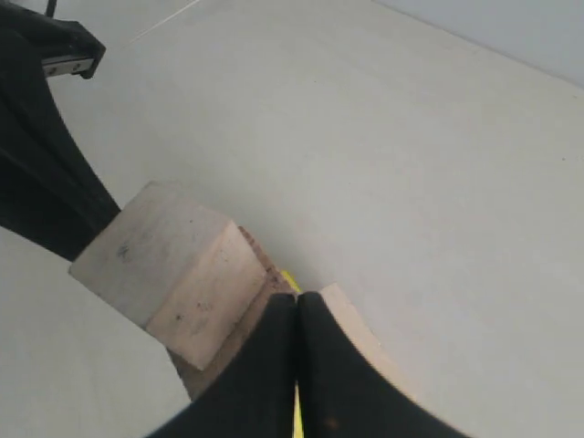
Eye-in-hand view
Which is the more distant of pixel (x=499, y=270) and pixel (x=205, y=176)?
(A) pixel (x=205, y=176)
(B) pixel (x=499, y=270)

(A)

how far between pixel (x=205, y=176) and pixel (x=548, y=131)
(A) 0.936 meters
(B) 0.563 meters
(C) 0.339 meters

(C)

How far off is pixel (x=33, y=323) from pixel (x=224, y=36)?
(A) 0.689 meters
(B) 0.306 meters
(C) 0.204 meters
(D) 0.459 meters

(D)

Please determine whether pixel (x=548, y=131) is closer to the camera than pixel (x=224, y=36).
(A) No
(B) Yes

(B)

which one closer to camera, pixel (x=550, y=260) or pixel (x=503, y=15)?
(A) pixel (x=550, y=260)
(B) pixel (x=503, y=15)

(A)

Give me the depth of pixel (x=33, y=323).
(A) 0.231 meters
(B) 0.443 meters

(B)

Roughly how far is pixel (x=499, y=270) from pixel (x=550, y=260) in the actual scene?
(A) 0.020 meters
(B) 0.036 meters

(B)

